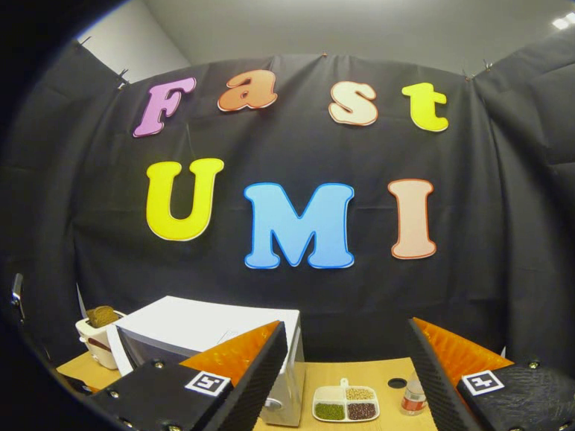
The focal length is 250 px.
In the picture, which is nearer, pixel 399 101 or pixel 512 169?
pixel 512 169

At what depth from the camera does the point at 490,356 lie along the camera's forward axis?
6.2cm

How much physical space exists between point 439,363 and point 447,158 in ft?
2.901

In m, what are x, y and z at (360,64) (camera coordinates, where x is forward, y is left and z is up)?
(0.832, -0.267, 0.775)

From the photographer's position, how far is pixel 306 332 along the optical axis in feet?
2.321

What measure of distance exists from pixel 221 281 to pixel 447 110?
114.9 cm

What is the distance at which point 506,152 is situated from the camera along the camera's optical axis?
55.2 cm

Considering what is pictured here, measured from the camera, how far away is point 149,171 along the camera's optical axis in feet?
2.581

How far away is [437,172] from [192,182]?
0.867m

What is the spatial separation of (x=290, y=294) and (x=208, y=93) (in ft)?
3.048

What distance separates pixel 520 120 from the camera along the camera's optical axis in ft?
1.509

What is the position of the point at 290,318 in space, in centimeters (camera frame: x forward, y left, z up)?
(52.6, 0.4, -27.9)

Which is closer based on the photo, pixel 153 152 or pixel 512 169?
pixel 512 169

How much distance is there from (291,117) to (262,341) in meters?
0.838

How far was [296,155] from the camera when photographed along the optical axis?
0.782 metres

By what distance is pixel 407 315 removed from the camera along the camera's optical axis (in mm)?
666

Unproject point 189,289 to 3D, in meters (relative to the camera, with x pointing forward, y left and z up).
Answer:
(0.749, 0.355, -0.280)

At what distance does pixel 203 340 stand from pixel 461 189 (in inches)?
36.29

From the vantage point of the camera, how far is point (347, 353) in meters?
0.679

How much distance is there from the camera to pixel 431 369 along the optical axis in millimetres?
73
